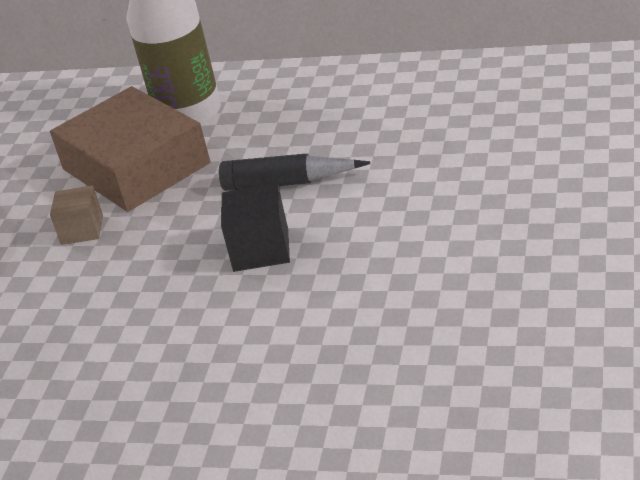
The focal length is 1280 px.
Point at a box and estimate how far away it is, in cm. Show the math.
Location: (130, 147)
Opposite edges: (77, 177), (187, 117)
Size in the image = √((187 − 77)² + (177 − 117)²) = 125 px
Actual size ≈ 8.1 cm
Distance = focal length × actual size / size in the image = 1280 × 8.1 / 125 = 82.9 cm
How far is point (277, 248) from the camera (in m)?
0.701
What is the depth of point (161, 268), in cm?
72.3
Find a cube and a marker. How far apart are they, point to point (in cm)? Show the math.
Cube: at (255, 227), depth ≈ 69.2 cm
Marker: at (281, 170), depth ≈ 75.6 cm
Offset in the image plane ≈ 3.6 cm
Depth offset = 75.6 − 69.2 = 6.4 cm
Straight-line distance = √(offset in the image plane² + depth offset²) = √(3.6² + 6.4²) = 7.3 cm
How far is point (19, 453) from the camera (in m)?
0.623
